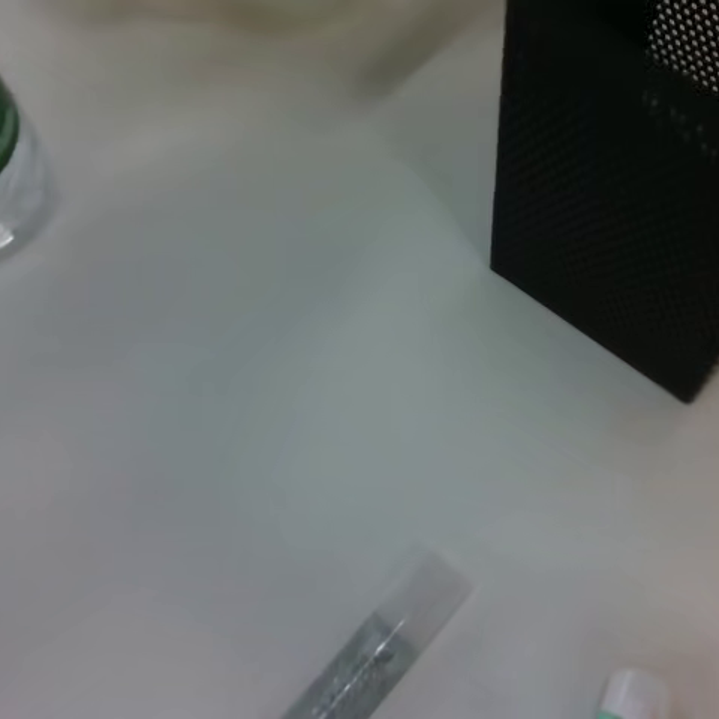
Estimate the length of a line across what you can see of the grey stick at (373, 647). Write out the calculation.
True span ≈ 1.6 cm
Endpoints: (355, 631), (405, 674)
Apparent span = √((405 − 355)² + (674 − 631)²) = 66 px
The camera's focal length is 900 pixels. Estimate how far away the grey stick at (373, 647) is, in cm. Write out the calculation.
Distance from the camera = focal length × true span ÷ apparent span = 900 × 1.6 ÷ 66 = 21.8 cm
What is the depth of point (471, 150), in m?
0.295
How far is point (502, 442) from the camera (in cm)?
25.2
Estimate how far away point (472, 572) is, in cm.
23.7
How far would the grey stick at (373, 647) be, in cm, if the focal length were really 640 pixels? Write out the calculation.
Distance from the camera = focal length × true span ÷ apparent span = 640 × 1.6 ÷ 66 = 15.5 cm
